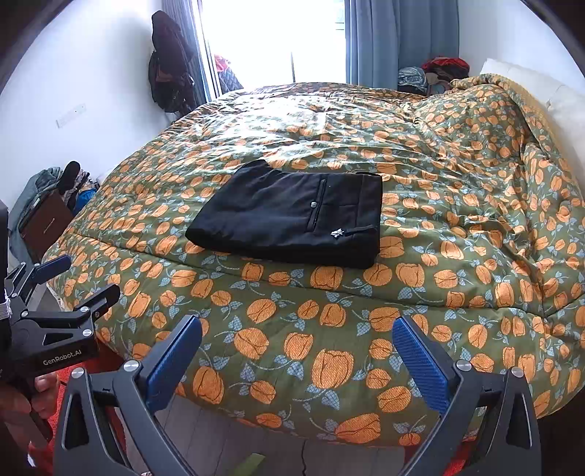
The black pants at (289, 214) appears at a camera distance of 37.3 centimeters.
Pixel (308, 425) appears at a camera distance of 19.8 centimeters.
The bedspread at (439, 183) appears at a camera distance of 46.2 centimeters.
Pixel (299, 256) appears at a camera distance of 32.7 centimeters.
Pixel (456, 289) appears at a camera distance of 26.8 centimeters.
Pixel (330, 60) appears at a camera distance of 174.5 centimeters.
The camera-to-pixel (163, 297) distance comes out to 30.9 centimeters.
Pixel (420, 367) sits 7.9 centimeters from the camera.
